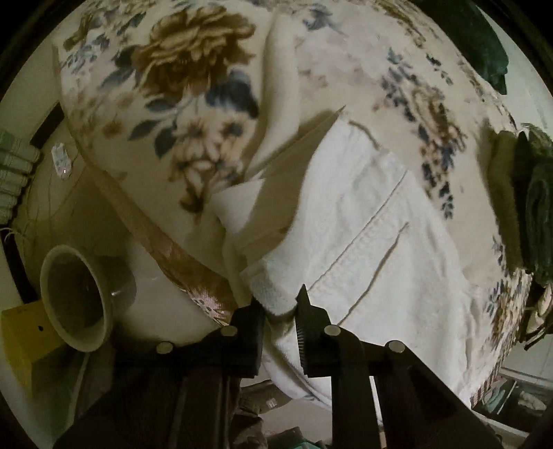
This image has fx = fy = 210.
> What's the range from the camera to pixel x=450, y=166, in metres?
0.172 metres
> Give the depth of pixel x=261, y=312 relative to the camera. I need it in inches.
3.6 inches
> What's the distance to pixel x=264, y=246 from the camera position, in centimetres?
10.8 centimetres
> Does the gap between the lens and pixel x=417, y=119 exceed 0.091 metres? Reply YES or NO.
YES
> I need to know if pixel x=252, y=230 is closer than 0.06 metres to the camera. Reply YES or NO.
NO
